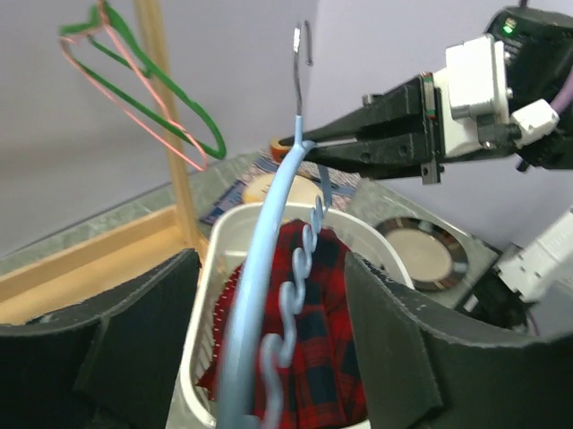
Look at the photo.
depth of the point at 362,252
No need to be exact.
Approximately 66 cm
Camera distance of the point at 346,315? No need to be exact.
Approximately 50 cm
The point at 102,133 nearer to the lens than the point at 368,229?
No
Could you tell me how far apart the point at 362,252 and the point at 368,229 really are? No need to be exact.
Approximately 5 cm
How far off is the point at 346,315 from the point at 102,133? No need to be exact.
Approximately 65 cm
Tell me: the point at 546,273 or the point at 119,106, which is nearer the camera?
The point at 546,273
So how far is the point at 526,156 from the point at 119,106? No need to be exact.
Approximately 76 cm
